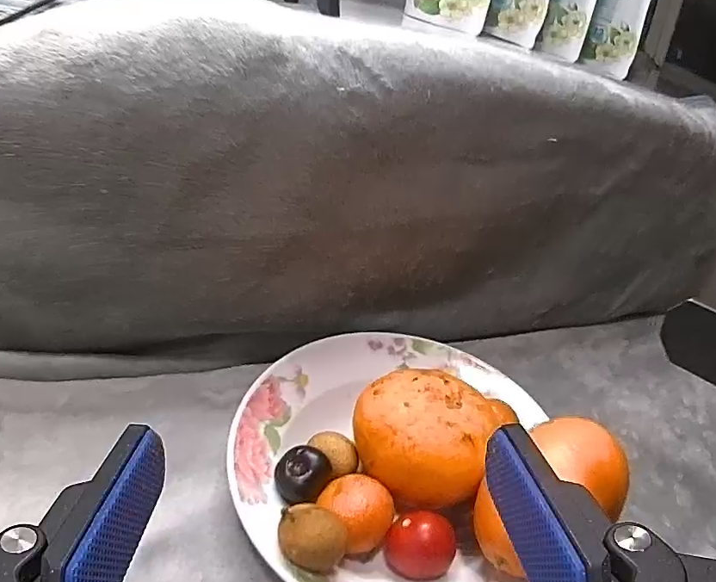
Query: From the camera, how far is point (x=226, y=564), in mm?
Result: 211 mm
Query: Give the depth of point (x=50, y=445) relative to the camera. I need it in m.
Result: 0.233 m
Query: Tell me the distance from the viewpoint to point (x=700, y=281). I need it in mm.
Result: 447 mm
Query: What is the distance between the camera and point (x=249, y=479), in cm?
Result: 22.3 cm
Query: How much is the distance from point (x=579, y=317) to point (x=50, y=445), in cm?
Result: 38.7 cm
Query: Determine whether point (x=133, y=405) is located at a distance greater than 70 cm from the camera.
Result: no
